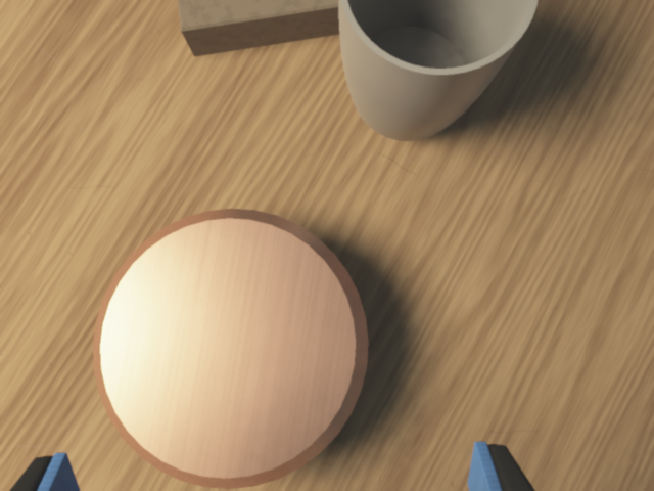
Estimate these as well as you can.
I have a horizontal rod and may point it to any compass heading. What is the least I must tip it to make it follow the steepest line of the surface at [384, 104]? 87°.
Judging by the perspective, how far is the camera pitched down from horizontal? 82°.
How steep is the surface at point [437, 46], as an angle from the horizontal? 0°.
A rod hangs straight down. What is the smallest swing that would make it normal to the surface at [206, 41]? 90°.
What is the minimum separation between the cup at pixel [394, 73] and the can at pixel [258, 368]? 45 millimetres.
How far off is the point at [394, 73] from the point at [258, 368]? 93 millimetres.
